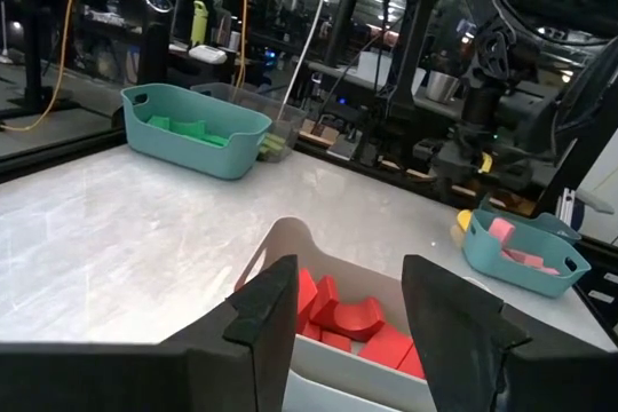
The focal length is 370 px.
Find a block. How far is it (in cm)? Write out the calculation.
Location: (386, 349)
Edges: (372, 338), (403, 359)
Size in pixels = √((403 − 372)² + (359 − 338)²) = 37 px
Physical size ≈ 3.0 cm
Distance = focal length × physical size ÷ size in pixels = 370 × 3.0 ÷ 37 = 30.0 cm
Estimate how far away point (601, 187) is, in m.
2.643
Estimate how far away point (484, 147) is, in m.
0.549
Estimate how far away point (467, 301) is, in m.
0.074
